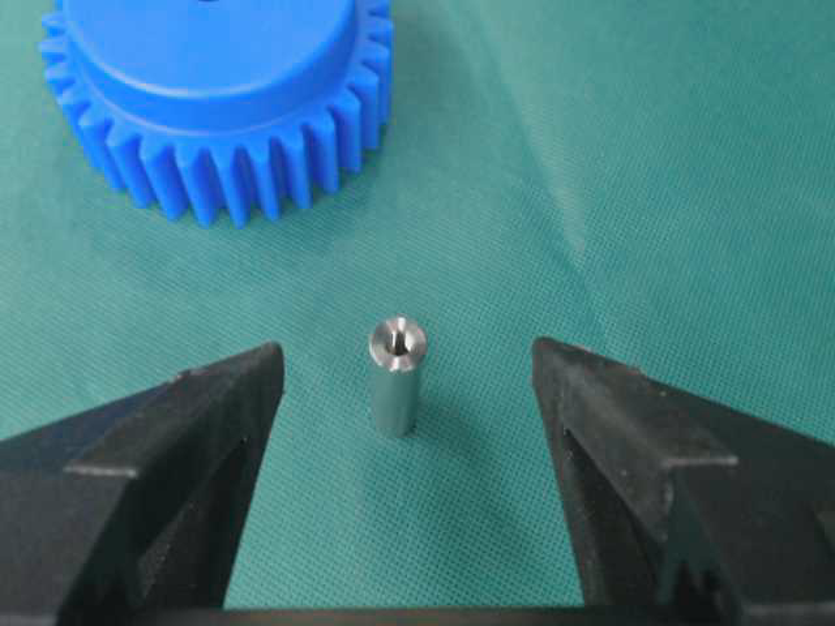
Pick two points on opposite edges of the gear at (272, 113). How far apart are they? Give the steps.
Physical size ≈ 8.0 cm
Endpoints: (63, 113), (389, 113)
Apparent size = 389 - 63 = 326 px
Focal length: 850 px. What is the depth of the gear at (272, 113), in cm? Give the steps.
Depth = focal length · physical size / apparent size = 850 · 8.0 / 326 = 20.9 cm
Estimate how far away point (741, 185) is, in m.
0.228
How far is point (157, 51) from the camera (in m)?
0.197
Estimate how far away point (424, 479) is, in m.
0.191
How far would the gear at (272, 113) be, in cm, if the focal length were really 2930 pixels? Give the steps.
Depth = focal length · physical size / apparent size = 2930 · 8.0 / 326 = 71.9 cm
